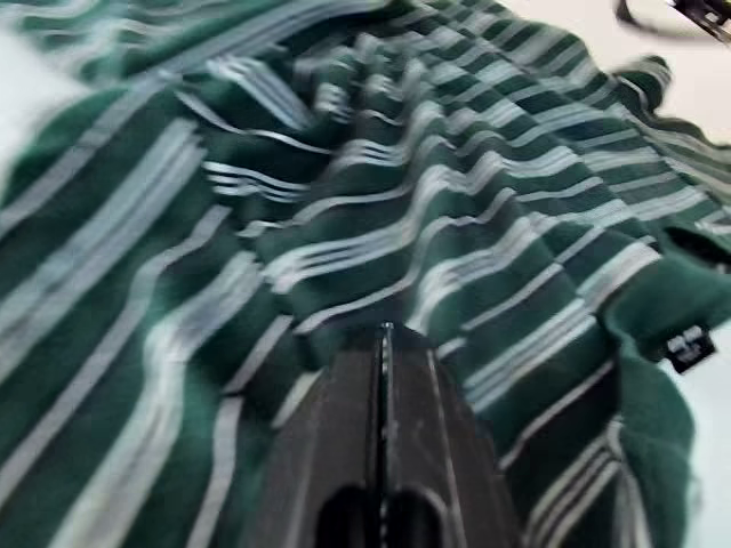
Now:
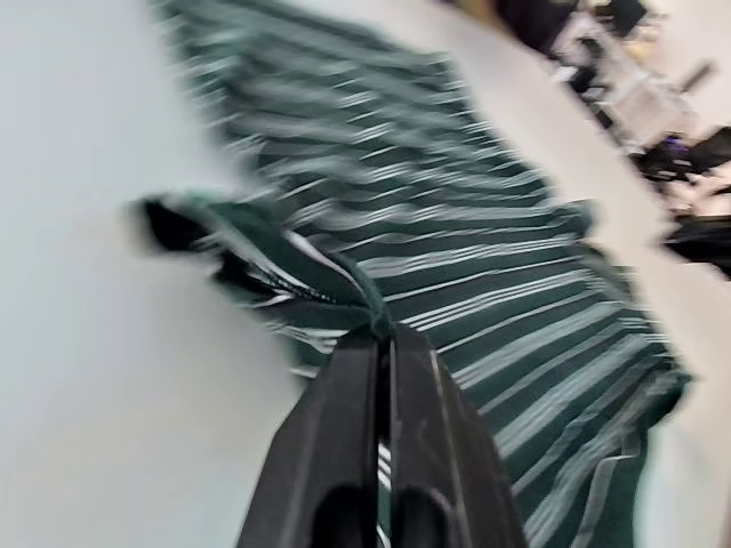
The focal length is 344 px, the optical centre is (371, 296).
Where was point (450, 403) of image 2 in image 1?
on the gripper
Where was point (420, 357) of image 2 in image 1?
on the gripper
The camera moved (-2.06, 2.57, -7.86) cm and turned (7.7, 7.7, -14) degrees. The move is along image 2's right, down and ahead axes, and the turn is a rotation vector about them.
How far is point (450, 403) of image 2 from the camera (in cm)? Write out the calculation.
Match in image 1: it moves with the camera, so can't triangulate
Estimated depth ~ 6.4 cm
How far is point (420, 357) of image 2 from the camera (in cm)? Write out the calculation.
Match in image 1: it moves with the camera, so can't triangulate
Estimated depth ~ 7.3 cm
